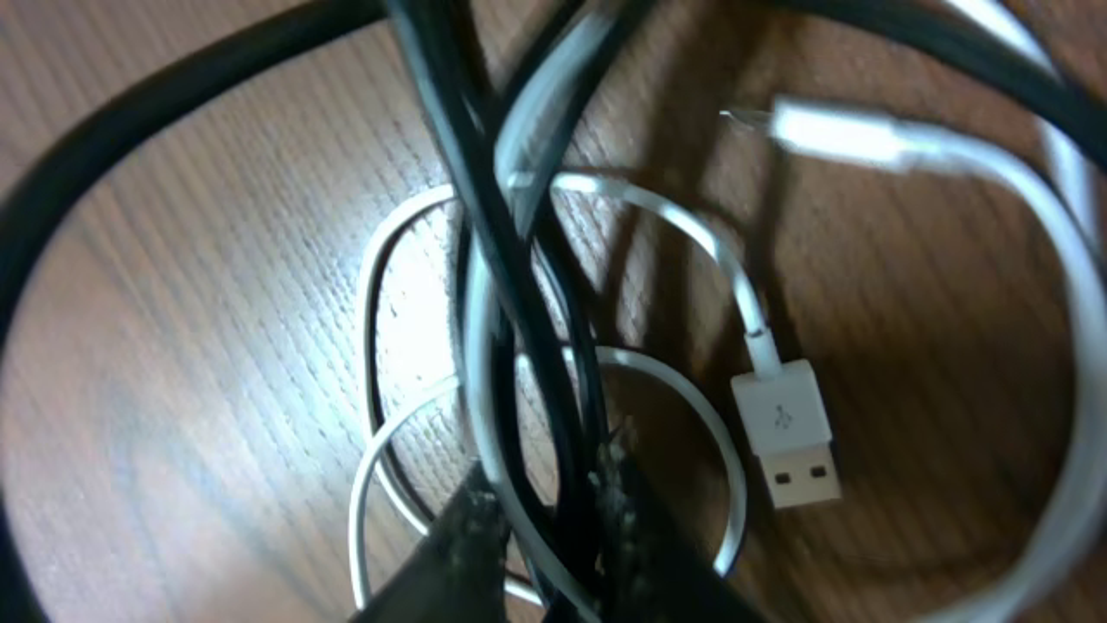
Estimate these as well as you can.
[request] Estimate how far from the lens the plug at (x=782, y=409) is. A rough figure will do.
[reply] The plug at (x=782, y=409) lies at roughly 10 cm from the camera.
